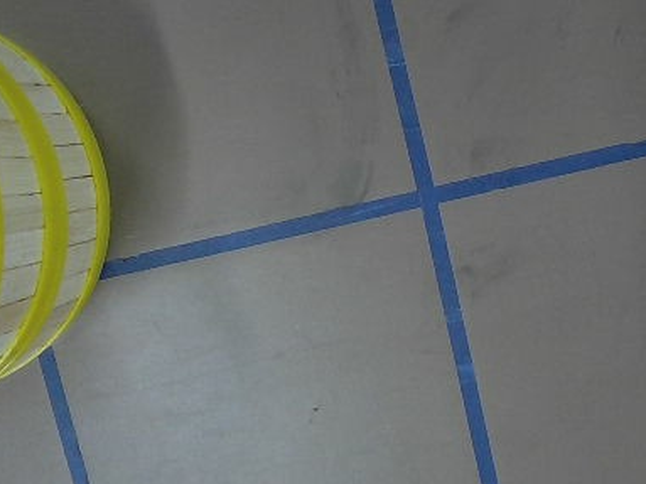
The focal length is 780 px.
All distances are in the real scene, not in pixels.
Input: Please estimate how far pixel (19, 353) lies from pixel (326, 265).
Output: 6.5 inches
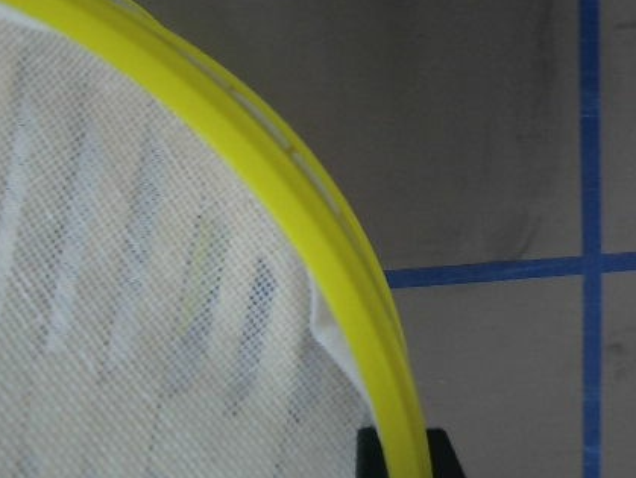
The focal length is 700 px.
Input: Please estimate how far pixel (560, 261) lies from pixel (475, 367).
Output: 2.8 inches
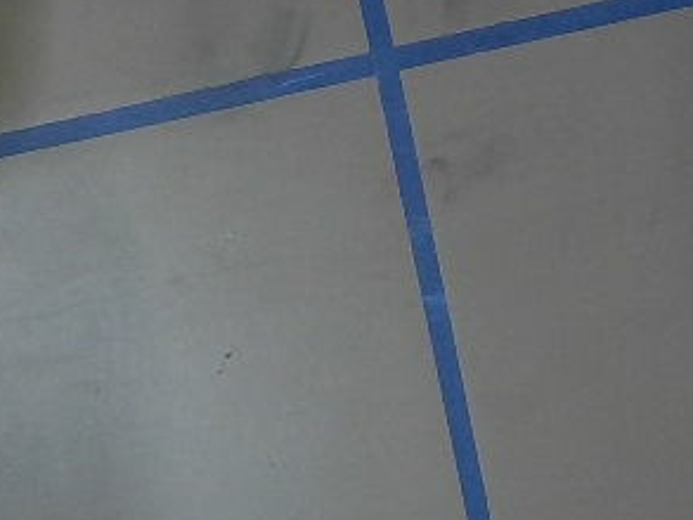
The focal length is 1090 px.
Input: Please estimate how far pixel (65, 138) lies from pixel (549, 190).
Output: 8.1 inches
